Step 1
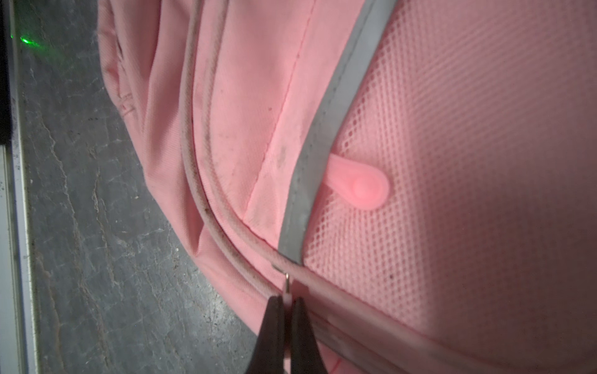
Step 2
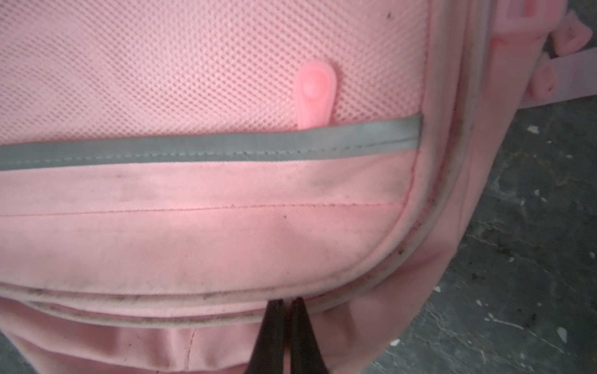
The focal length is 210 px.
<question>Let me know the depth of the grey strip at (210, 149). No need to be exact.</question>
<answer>7 centimetres</answer>
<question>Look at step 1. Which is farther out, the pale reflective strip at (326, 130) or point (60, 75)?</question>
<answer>point (60, 75)</answer>
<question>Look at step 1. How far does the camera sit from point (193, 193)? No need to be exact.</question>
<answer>10 centimetres</answer>
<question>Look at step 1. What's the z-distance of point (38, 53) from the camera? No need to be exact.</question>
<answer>18 centimetres</answer>
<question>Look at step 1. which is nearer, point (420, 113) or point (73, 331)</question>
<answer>point (420, 113)</answer>
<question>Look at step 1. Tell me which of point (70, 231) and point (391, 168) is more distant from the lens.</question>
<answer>point (70, 231)</answer>
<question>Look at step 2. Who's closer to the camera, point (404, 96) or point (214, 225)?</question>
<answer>point (404, 96)</answer>
